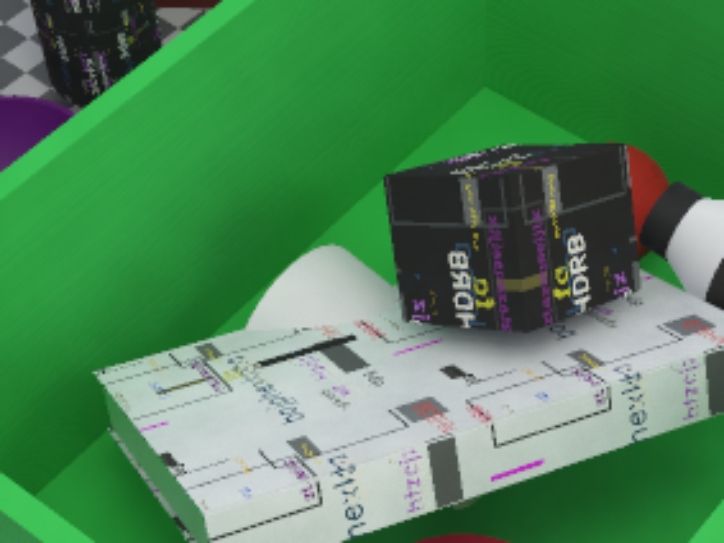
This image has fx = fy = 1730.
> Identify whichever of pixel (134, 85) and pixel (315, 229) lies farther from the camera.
Pixel (315, 229), it's more distant.
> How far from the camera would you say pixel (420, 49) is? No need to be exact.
It's roughly 840 mm from the lens.
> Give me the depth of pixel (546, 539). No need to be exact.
I'd estimate 734 mm.
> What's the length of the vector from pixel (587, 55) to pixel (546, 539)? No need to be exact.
Estimated: 248 mm.
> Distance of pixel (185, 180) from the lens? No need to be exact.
It's roughly 734 mm from the lens.
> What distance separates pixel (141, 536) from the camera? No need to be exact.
744 mm from the camera.
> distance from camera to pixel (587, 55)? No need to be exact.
Its depth is about 843 mm.
